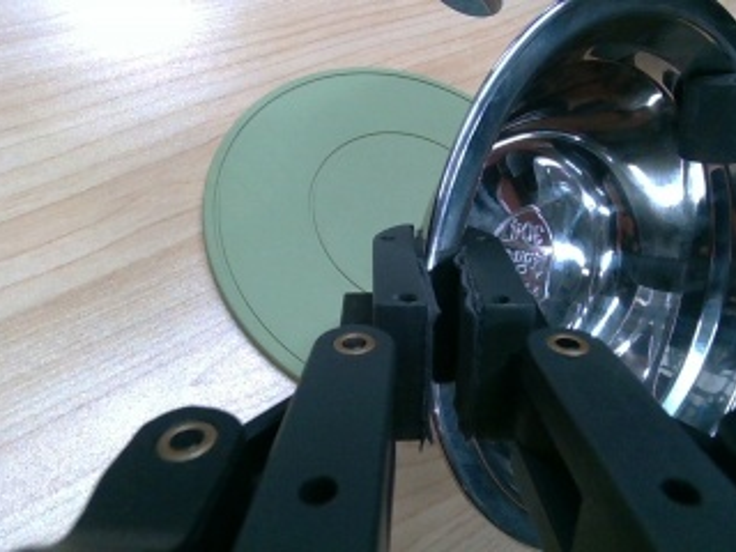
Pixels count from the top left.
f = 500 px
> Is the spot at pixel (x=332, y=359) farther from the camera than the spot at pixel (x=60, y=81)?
No
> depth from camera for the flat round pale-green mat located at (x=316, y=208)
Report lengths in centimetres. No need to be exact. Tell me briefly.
Approximately 19 cm.
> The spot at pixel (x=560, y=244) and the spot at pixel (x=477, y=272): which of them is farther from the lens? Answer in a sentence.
The spot at pixel (x=560, y=244) is further.
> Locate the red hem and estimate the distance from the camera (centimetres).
I'd need a view that shows the red hem, and this one doesn't.
